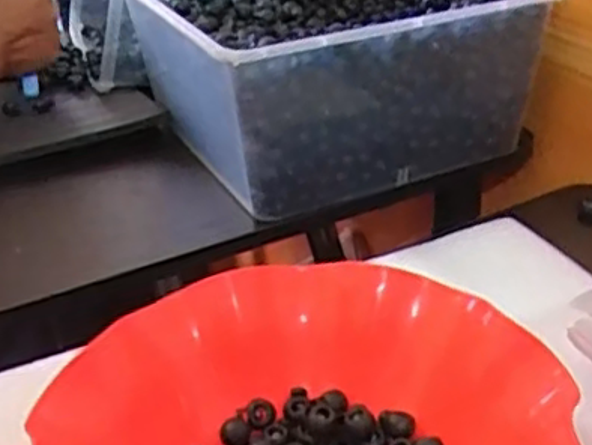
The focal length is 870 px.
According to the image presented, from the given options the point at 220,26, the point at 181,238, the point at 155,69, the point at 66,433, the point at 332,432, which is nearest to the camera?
the point at 66,433

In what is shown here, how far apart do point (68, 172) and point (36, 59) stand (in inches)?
6.15

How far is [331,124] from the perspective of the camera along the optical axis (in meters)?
0.652

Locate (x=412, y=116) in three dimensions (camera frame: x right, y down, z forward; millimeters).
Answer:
(90, -82, 670)

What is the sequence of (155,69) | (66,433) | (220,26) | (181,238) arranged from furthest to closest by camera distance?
(155,69)
(220,26)
(181,238)
(66,433)

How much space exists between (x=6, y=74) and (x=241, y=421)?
1.713ft

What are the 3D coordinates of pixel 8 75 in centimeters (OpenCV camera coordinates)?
(-27.5, -14.0, 84.4)

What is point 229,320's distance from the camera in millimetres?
488

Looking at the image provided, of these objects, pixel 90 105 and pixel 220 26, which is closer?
pixel 220 26

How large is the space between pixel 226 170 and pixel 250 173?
0.136 ft

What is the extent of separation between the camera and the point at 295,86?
61.7 centimetres

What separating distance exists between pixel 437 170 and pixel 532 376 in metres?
0.342

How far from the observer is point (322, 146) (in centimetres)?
65.9

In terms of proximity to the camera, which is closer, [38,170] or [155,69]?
[38,170]

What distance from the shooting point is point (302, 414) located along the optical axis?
0.444 metres

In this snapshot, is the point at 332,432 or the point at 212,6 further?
the point at 212,6

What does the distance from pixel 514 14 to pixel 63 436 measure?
1.473 ft

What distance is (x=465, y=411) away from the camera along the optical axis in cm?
42.0

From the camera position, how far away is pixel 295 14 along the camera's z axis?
30.74 inches

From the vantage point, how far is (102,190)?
75.9 cm

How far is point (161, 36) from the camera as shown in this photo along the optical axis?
2.770 ft

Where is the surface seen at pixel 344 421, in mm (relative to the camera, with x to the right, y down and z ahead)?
(24, 98, 434)

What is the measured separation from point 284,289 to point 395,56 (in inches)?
8.71
